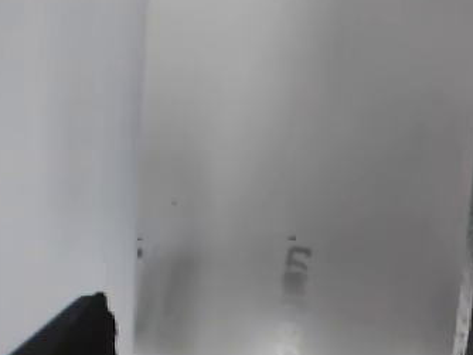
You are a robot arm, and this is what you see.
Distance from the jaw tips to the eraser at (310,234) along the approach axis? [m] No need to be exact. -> 0.02 meters.
